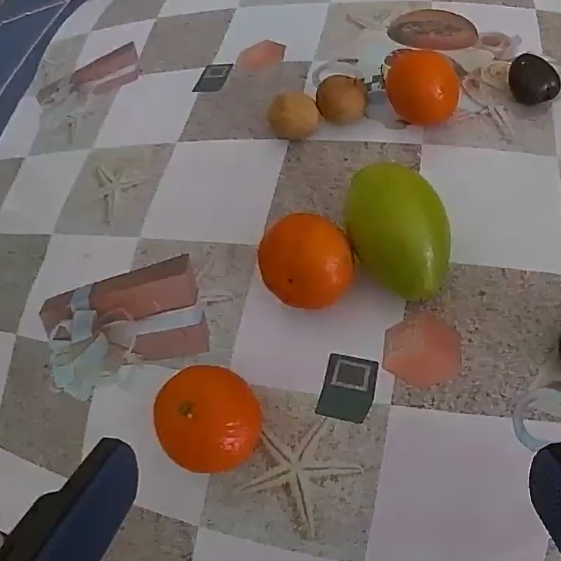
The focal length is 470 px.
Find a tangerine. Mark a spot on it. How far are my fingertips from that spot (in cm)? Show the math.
Where the fingertips would meet: at (328, 426), depth: about 13.1 cm
Tangerine: at (306, 260), depth: about 17.0 cm
Forward = object depth - fingertip depth = 17.0 - 13.1 = 3.9 cm
Right of the fingertips: about -0.8 cm
Down from the fingertips: about -5.0 cm
Straight-line distance = sqrt(forward^2 + right^2 + down^2) = sqrt(3.9^2 + (-0.8)^2 + (-5.0)^2) = 6.4 cm
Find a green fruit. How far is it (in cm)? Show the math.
Position in the image: (396, 215)
Opposite edges: (381, 162), (416, 300)
Size in the image = sqrt((416 - 381)^2 + (300 - 162)^2) = 142 px
Real size: about 5.4 cm
Distance = focal length * real size / size in the image = 470 * 5.4 / 142 = 17.9 cm
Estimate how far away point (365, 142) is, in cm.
22.3
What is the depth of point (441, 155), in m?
0.213
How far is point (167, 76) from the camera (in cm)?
27.1
